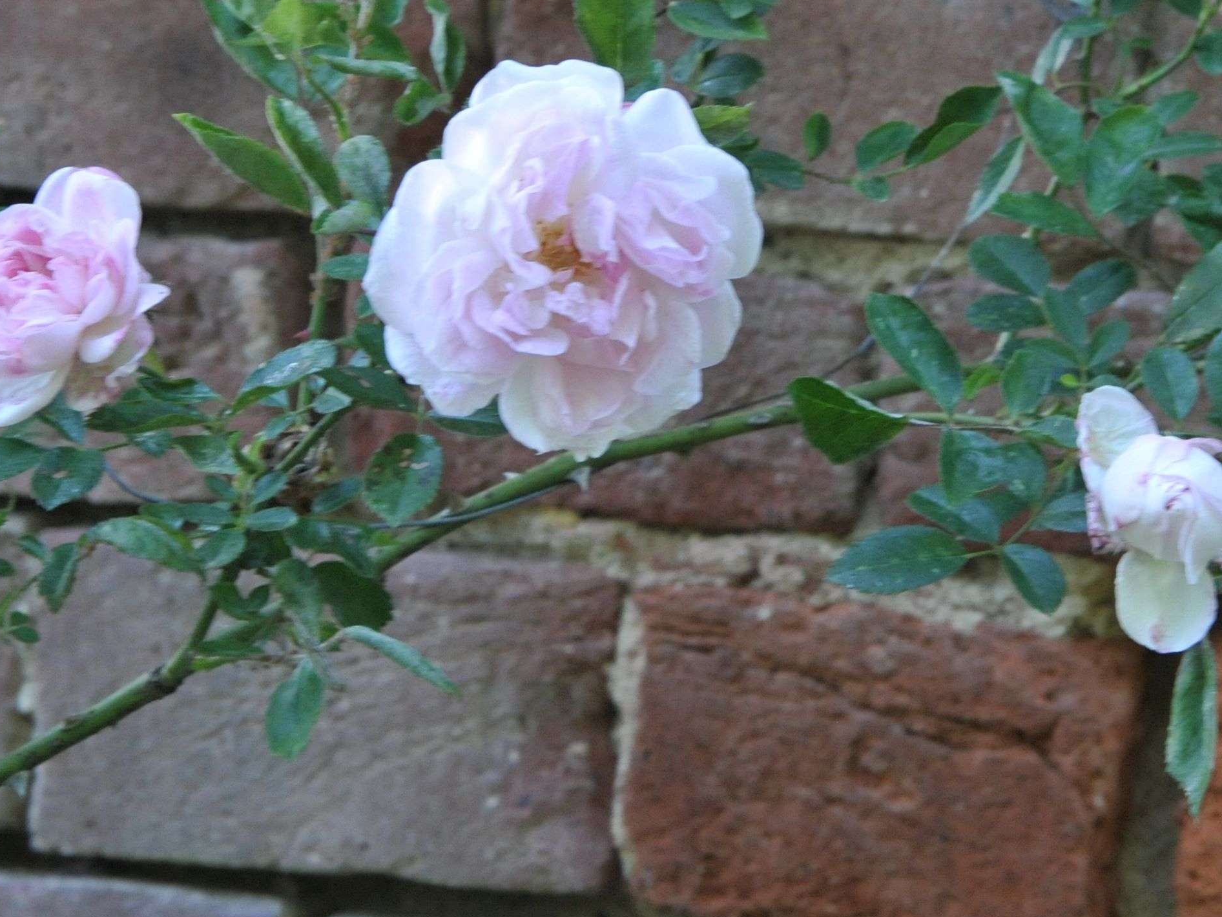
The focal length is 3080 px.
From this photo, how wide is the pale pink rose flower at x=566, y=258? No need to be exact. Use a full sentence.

In reality, the pale pink rose flower at x=566, y=258 is 8 cm wide.

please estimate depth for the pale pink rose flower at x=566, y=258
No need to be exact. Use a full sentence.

The estimated depth of the pale pink rose flower at x=566, y=258 from the camera is 62 cm.

